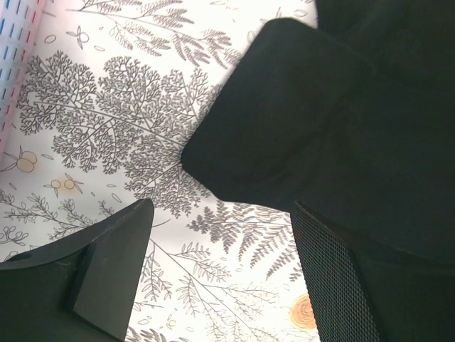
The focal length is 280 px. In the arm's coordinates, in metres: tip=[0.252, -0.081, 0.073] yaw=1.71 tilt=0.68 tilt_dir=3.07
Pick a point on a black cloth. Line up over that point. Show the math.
Black cloth: at (332, 117)
Spot straight below the gripper: (207, 181)
Offset right in the picture ≈ 0.091 m
Offset up in the picture ≈ 0.045 m
Picture right, in the arm's axes = (cos(yaw), sin(yaw)) = (cos(1.71), sin(1.71)) = (-0.139, 0.990)
Picture up, in the arm's axes = (-sin(yaw), cos(yaw)) = (-0.990, -0.139)
Move = offset right × picture right + offset up × picture up = 0.091 × (-0.139, 0.990) + 0.045 × (-0.990, -0.139) = (-0.057, 0.084) m
Goal = tip + move = (0.252, -0.081) + (-0.057, 0.084) = (0.195, 0.003) m
Length of the move = √((-0.057)² + 0.084²) = 0.102 m
Lined up already (within 0.02 m)? 0.102 ≥ 0.02, so no
